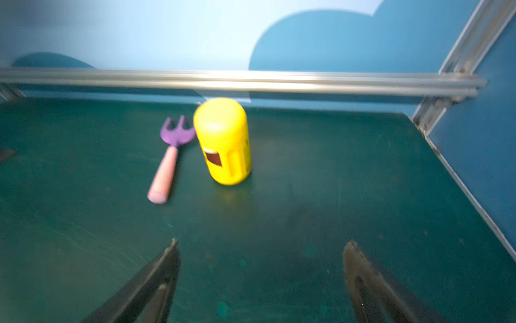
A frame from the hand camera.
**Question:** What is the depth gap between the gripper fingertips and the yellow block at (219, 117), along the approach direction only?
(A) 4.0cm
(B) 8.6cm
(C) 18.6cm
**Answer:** C

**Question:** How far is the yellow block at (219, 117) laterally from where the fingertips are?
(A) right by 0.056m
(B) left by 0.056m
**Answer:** B

